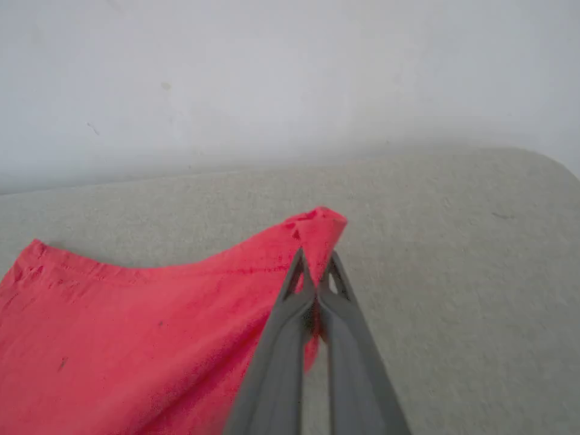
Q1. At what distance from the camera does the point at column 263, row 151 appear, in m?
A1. 0.440 m

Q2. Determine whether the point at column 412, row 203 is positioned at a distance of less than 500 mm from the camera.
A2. Yes

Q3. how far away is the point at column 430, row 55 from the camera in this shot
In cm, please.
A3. 31.0 cm

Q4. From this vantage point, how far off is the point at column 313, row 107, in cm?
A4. 37.4 cm

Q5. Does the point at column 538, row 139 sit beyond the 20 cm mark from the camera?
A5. Yes

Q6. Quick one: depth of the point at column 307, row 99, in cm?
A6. 36.5 cm

